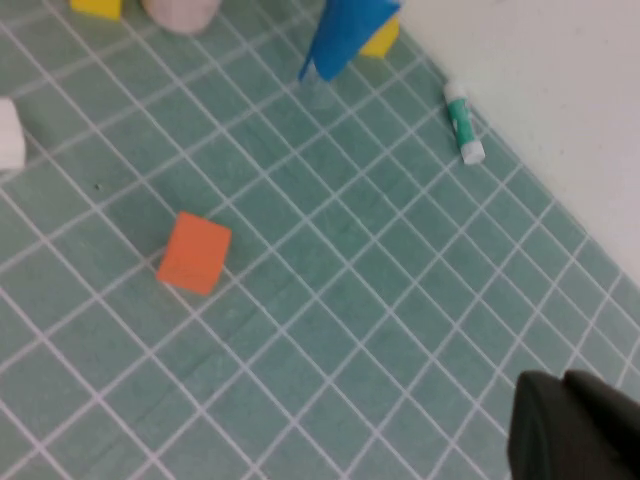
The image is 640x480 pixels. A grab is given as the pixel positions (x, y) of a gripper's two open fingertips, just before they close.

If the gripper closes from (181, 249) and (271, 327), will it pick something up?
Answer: No

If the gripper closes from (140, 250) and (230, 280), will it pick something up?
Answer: Yes

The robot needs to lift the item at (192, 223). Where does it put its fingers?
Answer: [[146, 244], [228, 275]]

